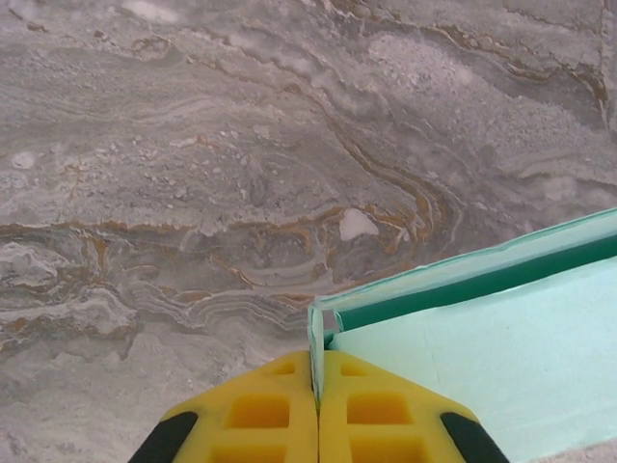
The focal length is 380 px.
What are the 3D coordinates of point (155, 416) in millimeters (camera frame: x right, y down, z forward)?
(-74, 86, 176)

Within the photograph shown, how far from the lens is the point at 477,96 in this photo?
9.55 inches

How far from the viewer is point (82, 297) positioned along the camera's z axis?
18.4 cm

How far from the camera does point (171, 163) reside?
206mm

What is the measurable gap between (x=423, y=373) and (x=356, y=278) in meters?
0.110

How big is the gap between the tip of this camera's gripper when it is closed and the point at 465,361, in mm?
38

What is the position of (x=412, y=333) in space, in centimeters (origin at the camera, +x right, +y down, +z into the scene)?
(2.6, 2.6, 9.8)

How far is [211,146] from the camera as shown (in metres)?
0.212

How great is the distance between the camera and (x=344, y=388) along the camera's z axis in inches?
2.82

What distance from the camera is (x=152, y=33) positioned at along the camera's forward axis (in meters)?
0.225

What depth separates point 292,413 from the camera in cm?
6.4

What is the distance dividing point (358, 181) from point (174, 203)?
102mm

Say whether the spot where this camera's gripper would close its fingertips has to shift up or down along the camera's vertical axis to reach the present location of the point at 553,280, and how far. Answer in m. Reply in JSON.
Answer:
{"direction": "up", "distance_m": 0.022}

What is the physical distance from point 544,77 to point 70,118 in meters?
0.296

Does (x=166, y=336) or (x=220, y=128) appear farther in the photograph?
(x=220, y=128)

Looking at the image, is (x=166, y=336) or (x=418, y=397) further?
(x=166, y=336)

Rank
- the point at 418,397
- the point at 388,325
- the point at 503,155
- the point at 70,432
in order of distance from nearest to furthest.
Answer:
the point at 418,397
the point at 388,325
the point at 70,432
the point at 503,155

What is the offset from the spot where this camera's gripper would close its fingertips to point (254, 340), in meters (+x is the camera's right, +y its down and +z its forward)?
(-0.030, 0.019, 0.097)

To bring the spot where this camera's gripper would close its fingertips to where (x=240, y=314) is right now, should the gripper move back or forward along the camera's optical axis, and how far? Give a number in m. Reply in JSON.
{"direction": "forward", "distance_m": 0.099}

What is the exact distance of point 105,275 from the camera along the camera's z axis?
0.188 meters

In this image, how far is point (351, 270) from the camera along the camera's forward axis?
0.671 ft

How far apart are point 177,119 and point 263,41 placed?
73 mm

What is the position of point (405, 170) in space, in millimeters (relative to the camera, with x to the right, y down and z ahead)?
(54, -36, 223)

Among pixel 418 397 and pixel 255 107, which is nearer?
pixel 418 397

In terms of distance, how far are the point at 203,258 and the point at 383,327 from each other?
0.123 m

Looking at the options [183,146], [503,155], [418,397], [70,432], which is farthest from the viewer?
[503,155]

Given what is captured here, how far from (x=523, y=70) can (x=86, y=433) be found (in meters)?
0.328
